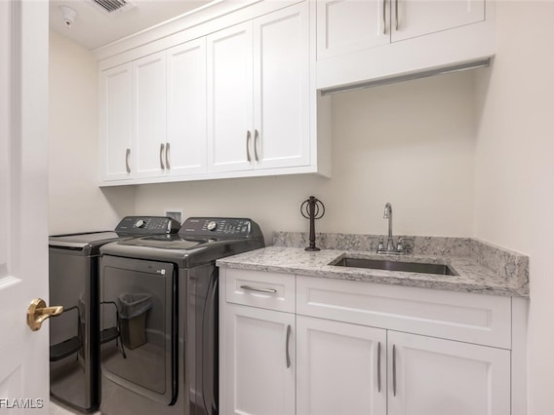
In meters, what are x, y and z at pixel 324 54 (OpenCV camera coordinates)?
(0.27, -0.86, 1.49)

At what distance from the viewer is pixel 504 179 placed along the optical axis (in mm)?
1086

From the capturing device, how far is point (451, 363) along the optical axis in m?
1.01

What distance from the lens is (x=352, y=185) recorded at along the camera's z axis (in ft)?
5.88

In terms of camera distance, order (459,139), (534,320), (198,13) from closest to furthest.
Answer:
(534,320)
(459,139)
(198,13)

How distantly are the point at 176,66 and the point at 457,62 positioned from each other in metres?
1.81

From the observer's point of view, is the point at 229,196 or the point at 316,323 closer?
the point at 316,323

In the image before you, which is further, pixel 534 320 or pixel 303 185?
pixel 303 185

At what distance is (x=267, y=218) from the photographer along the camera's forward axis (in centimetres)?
207

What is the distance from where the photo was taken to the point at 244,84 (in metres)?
1.75

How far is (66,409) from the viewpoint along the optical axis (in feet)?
5.83

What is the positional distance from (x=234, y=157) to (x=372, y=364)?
140 cm

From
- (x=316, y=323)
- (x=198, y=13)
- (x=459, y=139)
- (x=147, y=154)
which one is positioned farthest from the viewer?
(x=147, y=154)

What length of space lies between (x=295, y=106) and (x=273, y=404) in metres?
1.60

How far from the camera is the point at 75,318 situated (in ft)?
5.64

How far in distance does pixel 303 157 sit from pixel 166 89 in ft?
4.16

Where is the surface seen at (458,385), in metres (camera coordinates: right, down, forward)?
(0.70, 0.68, 1.00)

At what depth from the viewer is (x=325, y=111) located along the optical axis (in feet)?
5.62

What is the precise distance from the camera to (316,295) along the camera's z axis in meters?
1.26

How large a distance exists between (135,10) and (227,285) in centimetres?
195

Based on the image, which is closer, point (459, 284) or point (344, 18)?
point (459, 284)

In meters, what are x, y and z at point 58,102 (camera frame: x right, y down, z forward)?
(-1.72, -0.83, 2.19)

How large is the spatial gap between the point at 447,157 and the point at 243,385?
171cm
